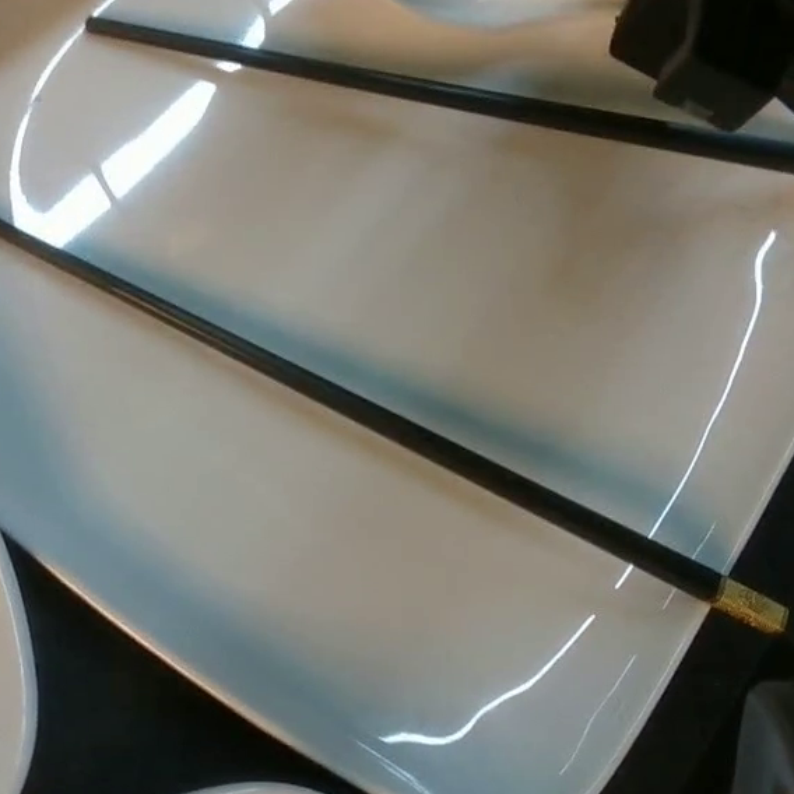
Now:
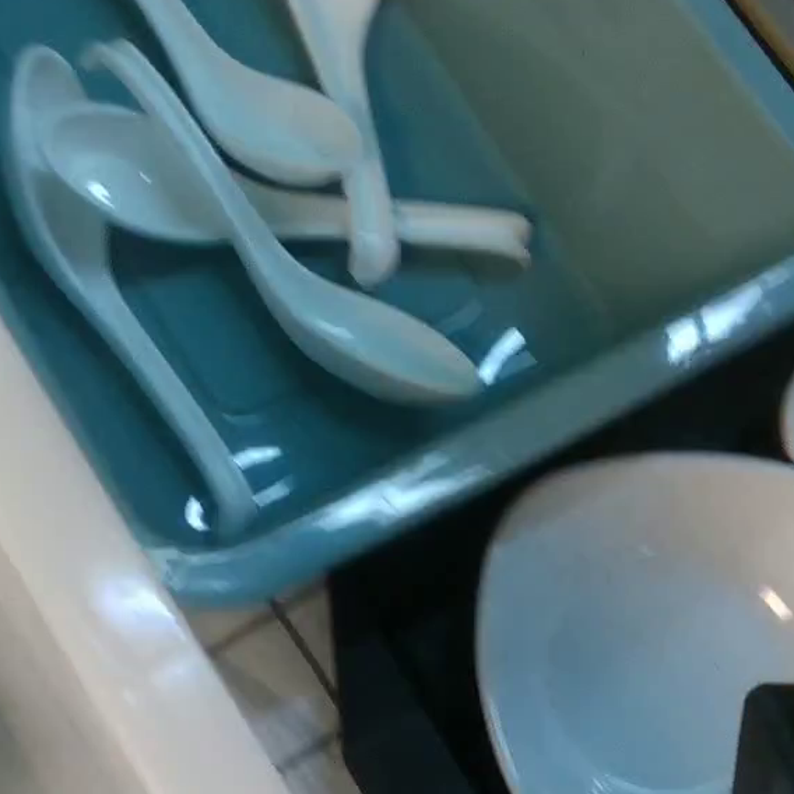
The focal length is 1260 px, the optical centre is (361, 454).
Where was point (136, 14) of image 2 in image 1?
out of view
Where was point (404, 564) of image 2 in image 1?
out of view
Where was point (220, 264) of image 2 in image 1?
out of view
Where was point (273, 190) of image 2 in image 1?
out of view
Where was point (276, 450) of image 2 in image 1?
out of view
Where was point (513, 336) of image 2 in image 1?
out of view
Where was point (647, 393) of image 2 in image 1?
out of view
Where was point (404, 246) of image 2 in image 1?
out of view
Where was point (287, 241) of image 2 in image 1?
out of view
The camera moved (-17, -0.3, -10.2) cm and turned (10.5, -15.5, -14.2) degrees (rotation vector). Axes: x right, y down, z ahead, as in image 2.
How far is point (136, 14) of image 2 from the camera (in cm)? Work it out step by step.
In image 1: out of view, so can't triangulate
Depth ~ 41.9 cm
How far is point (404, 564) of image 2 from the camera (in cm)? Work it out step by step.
In image 1: out of view, so can't triangulate
Depth ~ 36.7 cm
